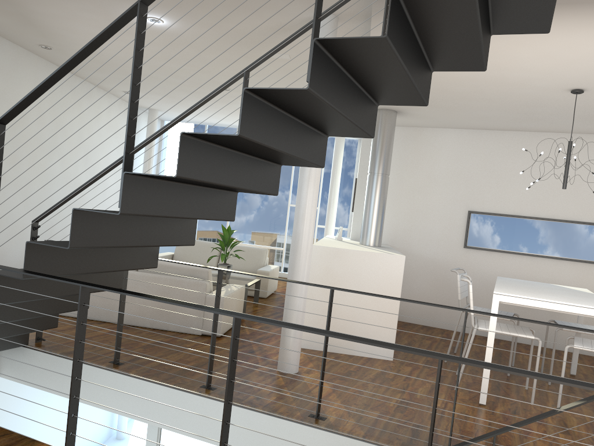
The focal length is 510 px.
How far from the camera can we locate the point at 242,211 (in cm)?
871

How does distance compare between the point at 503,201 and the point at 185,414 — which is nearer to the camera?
the point at 185,414

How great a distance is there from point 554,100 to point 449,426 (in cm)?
273

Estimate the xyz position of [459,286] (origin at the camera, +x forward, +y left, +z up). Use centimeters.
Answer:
(422, -133, -41)

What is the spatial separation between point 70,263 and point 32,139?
141 inches

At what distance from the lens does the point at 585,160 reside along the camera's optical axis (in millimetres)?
5162

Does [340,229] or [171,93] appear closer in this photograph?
[340,229]

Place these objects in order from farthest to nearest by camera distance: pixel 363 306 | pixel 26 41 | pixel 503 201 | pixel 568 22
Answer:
pixel 503 201, pixel 26 41, pixel 363 306, pixel 568 22

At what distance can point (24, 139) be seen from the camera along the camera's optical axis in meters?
5.27

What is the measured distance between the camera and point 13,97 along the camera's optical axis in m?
5.04

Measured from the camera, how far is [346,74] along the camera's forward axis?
6.74 ft

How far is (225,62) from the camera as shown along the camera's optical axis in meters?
4.79

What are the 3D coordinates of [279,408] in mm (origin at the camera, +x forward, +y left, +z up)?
(2838, 98, -949)

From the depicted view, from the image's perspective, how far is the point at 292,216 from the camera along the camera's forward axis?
8.63 metres

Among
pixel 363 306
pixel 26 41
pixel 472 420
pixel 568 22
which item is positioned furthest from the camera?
pixel 26 41

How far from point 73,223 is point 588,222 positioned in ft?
16.1

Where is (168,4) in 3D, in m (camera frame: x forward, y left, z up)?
(3.54, 0.88, 1.59)

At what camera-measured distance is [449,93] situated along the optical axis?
166 inches

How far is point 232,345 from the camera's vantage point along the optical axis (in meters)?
1.76

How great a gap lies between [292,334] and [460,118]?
9.67 ft

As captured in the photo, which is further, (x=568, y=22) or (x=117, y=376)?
(x=117, y=376)

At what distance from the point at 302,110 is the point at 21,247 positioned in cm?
451

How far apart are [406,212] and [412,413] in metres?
3.18
